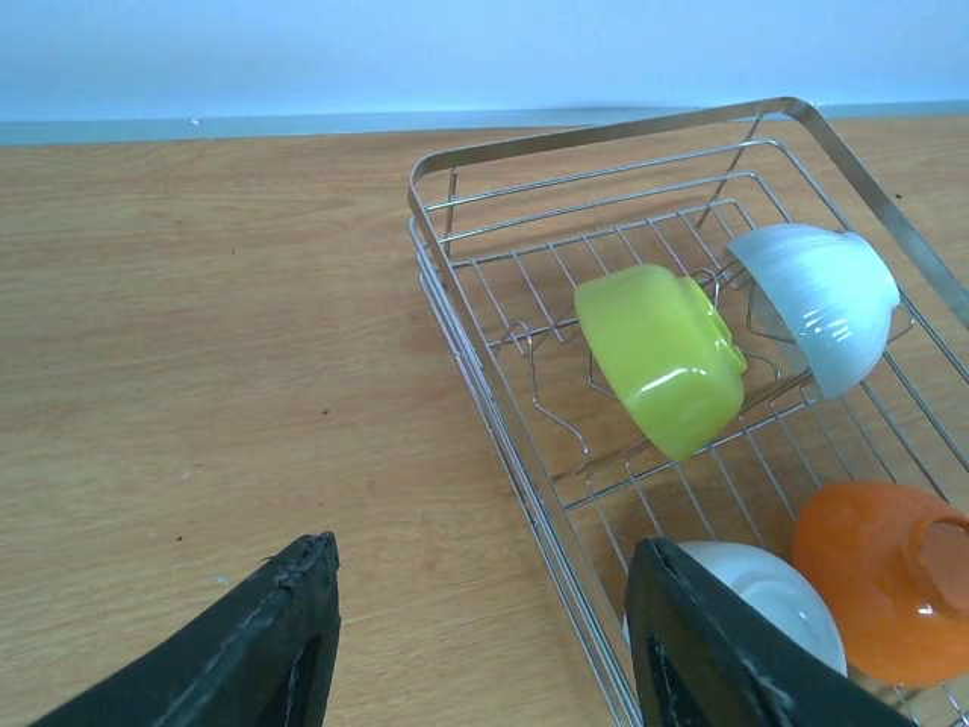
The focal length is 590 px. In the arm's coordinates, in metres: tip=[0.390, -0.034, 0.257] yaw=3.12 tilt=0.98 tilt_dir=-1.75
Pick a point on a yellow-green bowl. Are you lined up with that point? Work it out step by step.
Yellow-green bowl: pixel (671, 362)
Spot straight below the gripper: (380, 648)
Offset right in the image ≈ 0.119 m
Offset up in the image ≈ 0.120 m
Image right, in the arm's axes = (cos(yaw), sin(yaw)) = (cos(3.12), sin(3.12)) = (-1.000, 0.022)
Image up, in the arm's axes = (-sin(yaw), cos(yaw)) = (-0.022, -1.000)
Move = offset right × image right + offset up × image up = 0.119 × (-1.000, 0.022) + 0.120 × (-0.022, -1.000) = (-0.122, -0.117) m
New position = tip + move = (0.390, -0.034) + (-0.122, -0.117) = (0.268, -0.151) m
Length of the move = √((-0.122)² + (-0.117)²) = 0.169 m
Lined up (within 0.02 m)? 0.169 ≥ 0.02, so no
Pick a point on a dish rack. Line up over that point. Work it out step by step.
Dish rack: pixel (526, 218)
Spot straight below the gripper: (380, 648)
Offset right in the image ≈ 0.083 m
Offset up in the image ≈ 0.296 m
Image right, in the arm's axes = (cos(yaw), sin(yaw)) = (cos(3.12), sin(3.12)) = (-1.000, 0.022)
Image up, in the arm's axes = (-sin(yaw), cos(yaw)) = (-0.022, -1.000)
Move = offset right × image right + offset up × image up = 0.083 × (-1.000, 0.022) + 0.296 × (-0.022, -1.000) = (-0.090, -0.294) m
New position = tip + move = (0.390, -0.034) + (-0.090, -0.294) = (0.300, -0.328) m
Length of the move = √((-0.090)² + (-0.294)²) = 0.307 m
Lined up already (within 0.02 m)? 0.307 ≥ 0.02, so no
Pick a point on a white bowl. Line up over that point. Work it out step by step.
White bowl: pixel (825, 280)
Spot straight below the gripper: (380, 648)
Offset right in the image ≈ 0.229 m
Offset up in the image ≈ 0.188 m
Image right, in the arm's axes = (cos(yaw), sin(yaw)) = (cos(3.12), sin(3.12)) = (-1.000, 0.022)
Image up, in the arm's axes = (-sin(yaw), cos(yaw)) = (-0.022, -1.000)
Move = offset right × image right + offset up × image up = 0.229 × (-1.000, 0.022) + 0.188 × (-0.022, -1.000) = (-0.233, -0.183) m
New position = tip + move = (0.390, -0.034) + (-0.233, -0.183) = (0.157, -0.217) m
Length of the move = √((-0.233)² + (-0.183)²) = 0.296 m
Lined up already (within 0.02 m)? 0.296 ≥ 0.02, so no
